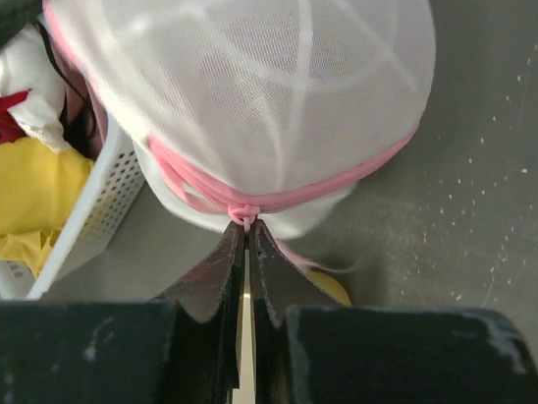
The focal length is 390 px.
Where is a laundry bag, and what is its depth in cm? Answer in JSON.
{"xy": [261, 63], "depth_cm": 13.1}
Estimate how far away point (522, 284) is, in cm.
24.6
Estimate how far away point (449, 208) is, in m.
0.267
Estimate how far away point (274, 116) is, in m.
0.132
